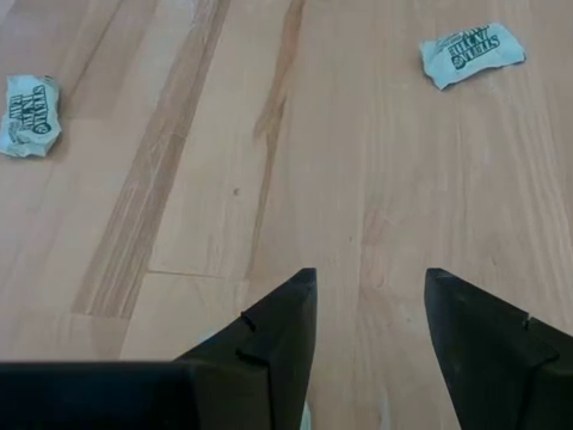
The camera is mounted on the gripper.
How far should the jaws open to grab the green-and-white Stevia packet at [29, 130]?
For the green-and-white Stevia packet at [29, 130], the width is 1.1 inches.
